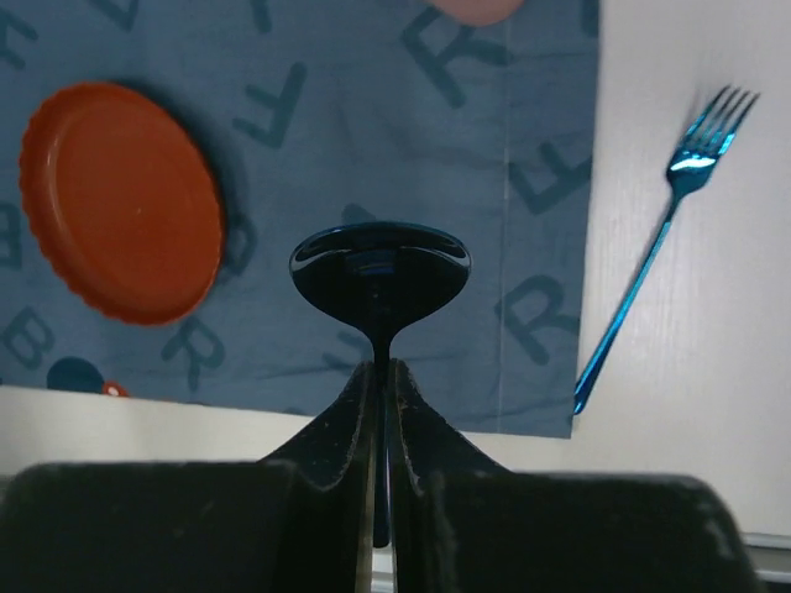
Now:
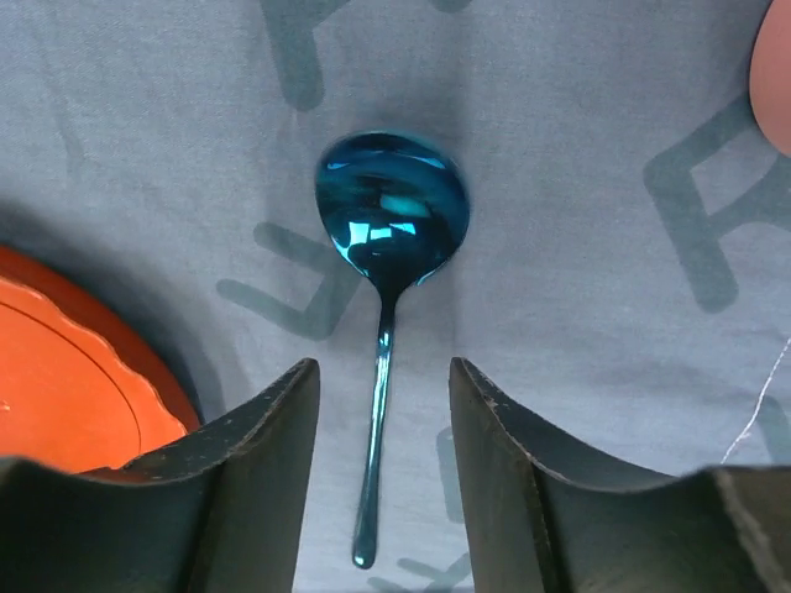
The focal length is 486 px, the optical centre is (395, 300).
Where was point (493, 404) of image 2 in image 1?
on the gripper
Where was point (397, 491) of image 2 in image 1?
hidden
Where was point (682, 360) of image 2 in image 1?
[454, 142]
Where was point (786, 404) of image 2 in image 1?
[523, 168]
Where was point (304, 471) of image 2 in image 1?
on the gripper
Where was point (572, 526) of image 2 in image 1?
on the gripper
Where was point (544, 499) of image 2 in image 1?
on the gripper
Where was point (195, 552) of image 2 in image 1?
on the gripper
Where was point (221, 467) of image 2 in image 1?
on the gripper
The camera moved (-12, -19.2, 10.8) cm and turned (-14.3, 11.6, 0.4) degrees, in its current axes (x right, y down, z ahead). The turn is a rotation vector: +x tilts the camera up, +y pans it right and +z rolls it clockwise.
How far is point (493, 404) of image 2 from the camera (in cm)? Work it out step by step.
In image 1: it moves with the camera, so can't triangulate
Estimated depth ~ 10.5 cm
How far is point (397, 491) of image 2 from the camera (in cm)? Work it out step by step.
In image 1: hidden, so can't triangulate
Estimated depth ~ 20.4 cm
